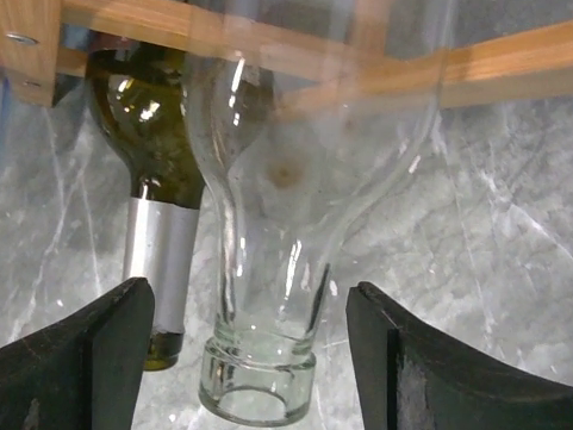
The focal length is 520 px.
**Suppose another picture is butted against this photo's left edge. Is the bottle located at (135, 68) nearer that shared border than the opposite edge?**
yes

**If a curtain were drawn across the photo starting from the right edge, would the bottle located at (135, 68) be hidden before the centre is?**
no

